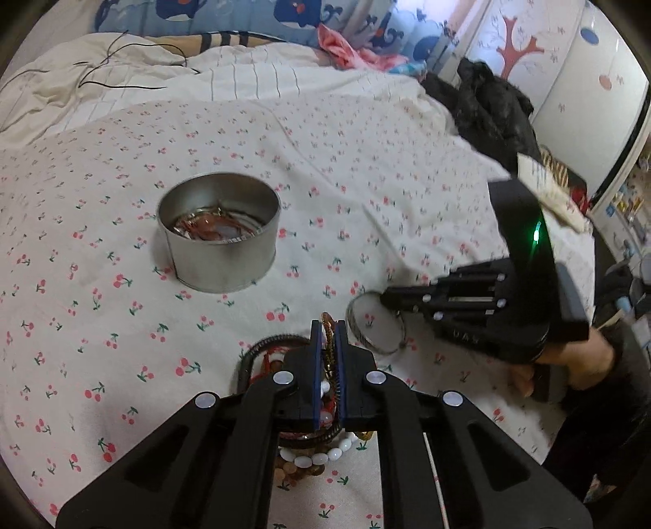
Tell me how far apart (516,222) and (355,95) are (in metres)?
0.662

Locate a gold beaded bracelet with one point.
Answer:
(328,358)

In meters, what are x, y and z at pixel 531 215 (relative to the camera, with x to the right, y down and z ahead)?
(0.108, -0.026, 0.096)

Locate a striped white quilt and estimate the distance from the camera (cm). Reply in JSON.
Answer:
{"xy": [203, 89], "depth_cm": 40.0}

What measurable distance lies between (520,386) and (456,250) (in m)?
0.189

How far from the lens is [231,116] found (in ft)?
1.129

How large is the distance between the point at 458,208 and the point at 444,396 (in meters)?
0.375

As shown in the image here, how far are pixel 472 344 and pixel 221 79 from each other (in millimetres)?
653

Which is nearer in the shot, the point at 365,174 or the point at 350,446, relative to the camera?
the point at 350,446

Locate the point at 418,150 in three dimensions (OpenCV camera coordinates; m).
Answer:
(0.201, -0.245, 0.467)

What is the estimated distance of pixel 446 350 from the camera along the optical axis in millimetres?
193

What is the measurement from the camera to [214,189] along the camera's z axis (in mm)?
209

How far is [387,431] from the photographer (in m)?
0.054

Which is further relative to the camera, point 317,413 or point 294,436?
point 294,436

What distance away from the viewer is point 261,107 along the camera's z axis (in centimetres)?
38.1

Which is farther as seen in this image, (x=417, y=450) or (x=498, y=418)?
(x=498, y=418)

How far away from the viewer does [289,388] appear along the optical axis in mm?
73

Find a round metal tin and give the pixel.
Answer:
(219, 236)

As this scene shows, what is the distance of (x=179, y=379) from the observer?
0.439 feet

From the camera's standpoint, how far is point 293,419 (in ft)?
0.206
